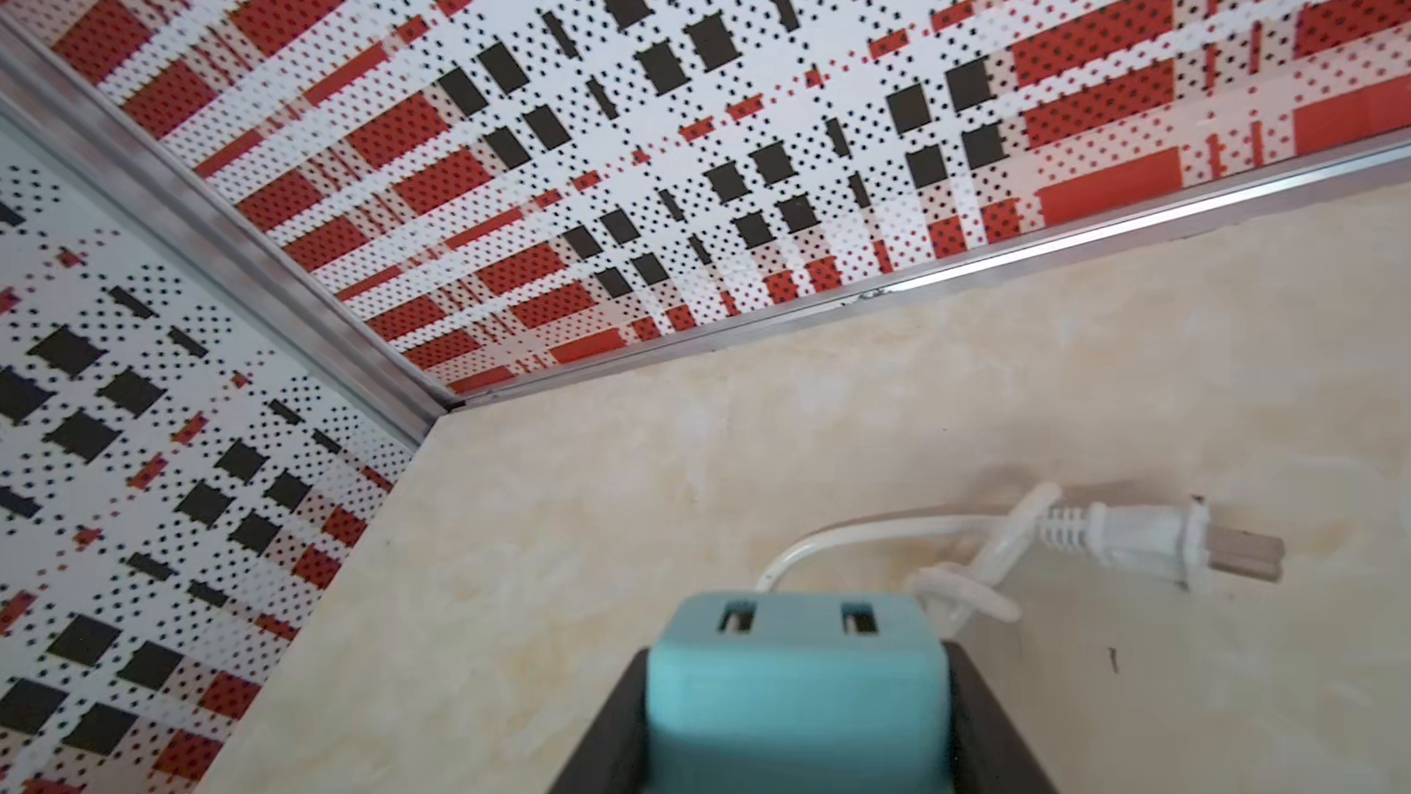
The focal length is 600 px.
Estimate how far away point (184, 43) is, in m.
0.32
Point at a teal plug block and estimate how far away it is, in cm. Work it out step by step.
Pixel: (798, 790)
Opposite edges: (648, 742), (948, 742)
Apparent size = 948 - 648 = 300 px
Actual size ≈ 3.8 cm
Depth = focal length · actual size / apparent size = 600 · 3.8 / 300 = 7.6 cm
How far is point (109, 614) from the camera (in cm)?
33.6
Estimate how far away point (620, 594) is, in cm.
26.4
